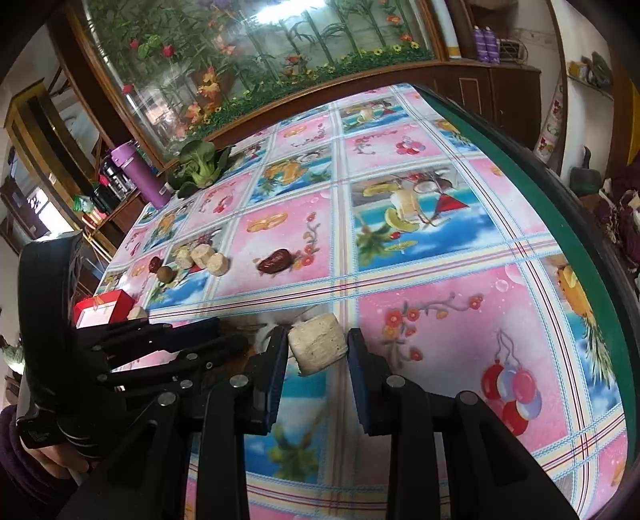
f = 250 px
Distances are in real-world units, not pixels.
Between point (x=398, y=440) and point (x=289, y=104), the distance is 132.3 centimetres.
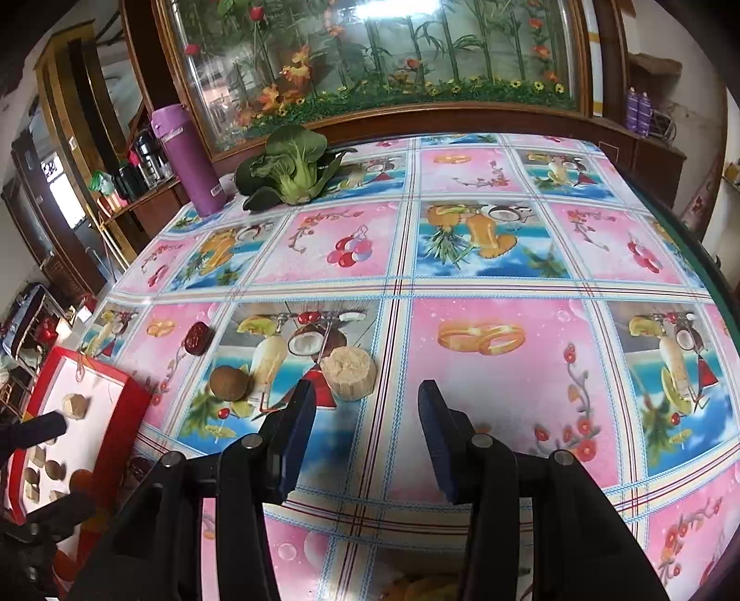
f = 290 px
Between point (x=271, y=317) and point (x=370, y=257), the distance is 9.1 centimetres.
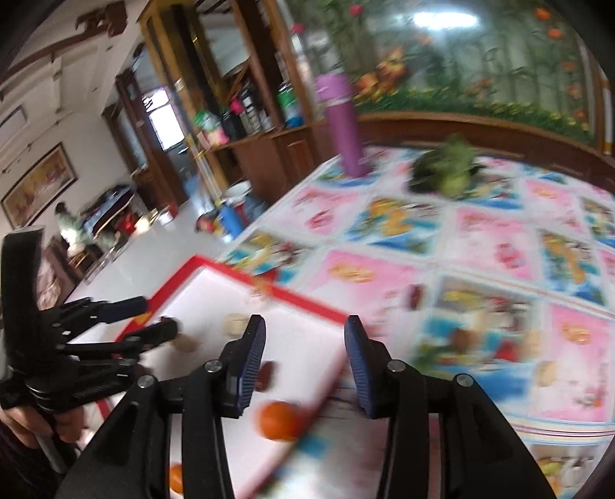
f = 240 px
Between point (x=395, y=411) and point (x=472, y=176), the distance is 39.9 centimetres.
